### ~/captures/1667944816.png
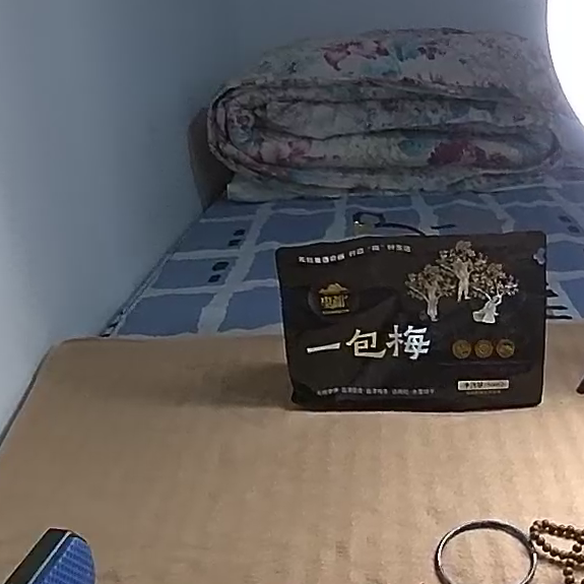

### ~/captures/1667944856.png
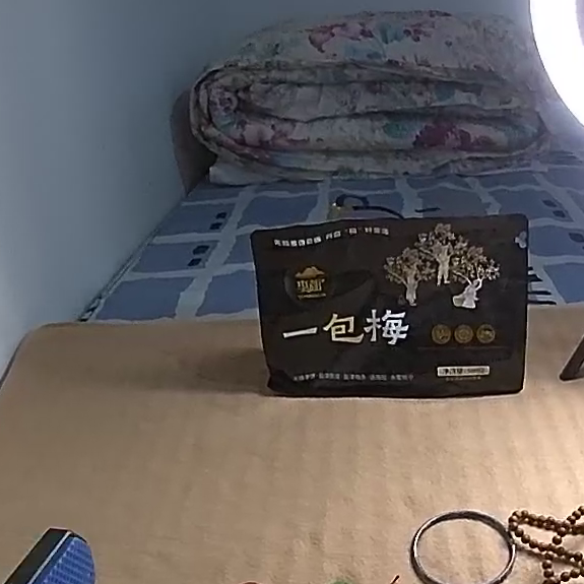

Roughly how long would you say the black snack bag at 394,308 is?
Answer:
9.2 in
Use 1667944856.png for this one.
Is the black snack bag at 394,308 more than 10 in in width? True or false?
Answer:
False
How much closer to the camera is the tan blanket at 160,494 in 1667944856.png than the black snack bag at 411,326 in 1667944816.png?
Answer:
3.7 in
